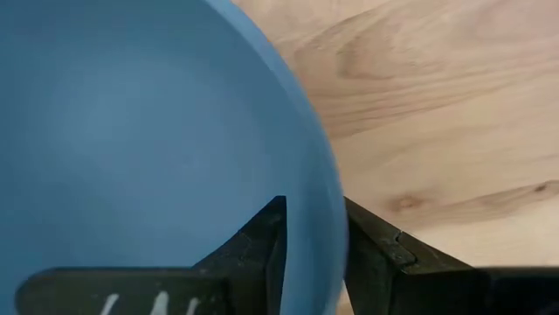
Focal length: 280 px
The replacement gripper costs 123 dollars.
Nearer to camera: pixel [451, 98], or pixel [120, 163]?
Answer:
Pixel [451, 98]
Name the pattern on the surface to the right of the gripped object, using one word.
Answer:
Woodgrain
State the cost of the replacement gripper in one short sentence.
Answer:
The replacement gripper costs 123 dollars.
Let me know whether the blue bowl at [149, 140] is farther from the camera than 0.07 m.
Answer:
Yes
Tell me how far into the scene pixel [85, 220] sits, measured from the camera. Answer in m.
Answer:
Roughly 0.149 m
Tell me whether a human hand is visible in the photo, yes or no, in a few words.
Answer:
No, none is visible.
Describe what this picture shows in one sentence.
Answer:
A black gripper has its fingers on either side of the rim of a large, round blue object, possibly a bowl or plate, on a light wooden surface.
